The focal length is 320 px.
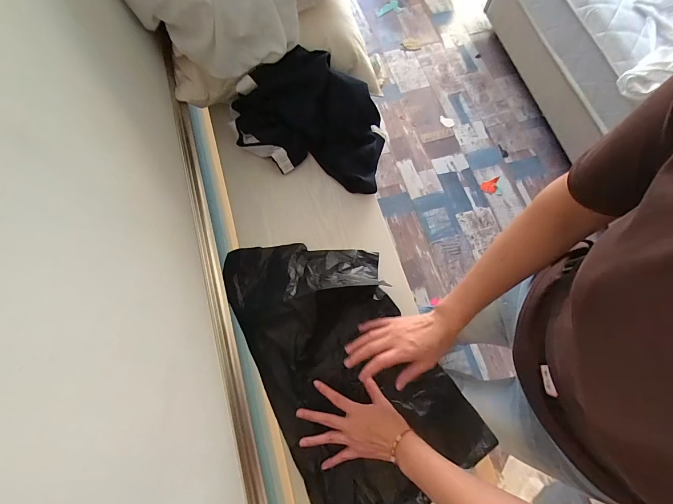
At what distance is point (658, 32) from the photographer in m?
1.012

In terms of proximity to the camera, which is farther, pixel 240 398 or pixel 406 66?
pixel 406 66

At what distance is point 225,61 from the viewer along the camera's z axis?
1.818ft

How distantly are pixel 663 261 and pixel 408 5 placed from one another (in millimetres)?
2096

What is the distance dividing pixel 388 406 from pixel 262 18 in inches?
25.19

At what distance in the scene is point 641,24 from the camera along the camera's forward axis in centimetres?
106.1

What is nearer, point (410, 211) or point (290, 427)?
point (290, 427)

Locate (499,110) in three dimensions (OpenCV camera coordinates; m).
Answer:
(0.793, -0.687, 1.566)

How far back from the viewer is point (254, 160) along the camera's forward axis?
65.7 cm

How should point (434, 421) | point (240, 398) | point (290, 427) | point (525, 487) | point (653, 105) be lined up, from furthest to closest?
point (525, 487), point (434, 421), point (290, 427), point (240, 398), point (653, 105)

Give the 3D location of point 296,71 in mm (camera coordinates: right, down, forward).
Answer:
(-71, -320, 571)

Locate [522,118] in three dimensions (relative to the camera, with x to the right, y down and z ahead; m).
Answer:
(0.896, -0.647, 1.557)

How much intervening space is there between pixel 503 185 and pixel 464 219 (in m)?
0.251

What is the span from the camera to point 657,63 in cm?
97.6

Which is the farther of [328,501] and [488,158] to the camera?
[488,158]

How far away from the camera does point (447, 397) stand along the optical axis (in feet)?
1.823

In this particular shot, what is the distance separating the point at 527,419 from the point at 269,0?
2.490 ft

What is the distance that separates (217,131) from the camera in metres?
0.663

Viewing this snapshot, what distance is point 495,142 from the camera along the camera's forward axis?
4.917ft

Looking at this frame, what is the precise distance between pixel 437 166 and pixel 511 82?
0.661 meters

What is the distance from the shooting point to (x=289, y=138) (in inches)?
25.11

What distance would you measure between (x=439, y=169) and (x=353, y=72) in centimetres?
93.5

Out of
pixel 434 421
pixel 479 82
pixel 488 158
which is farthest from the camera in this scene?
pixel 479 82
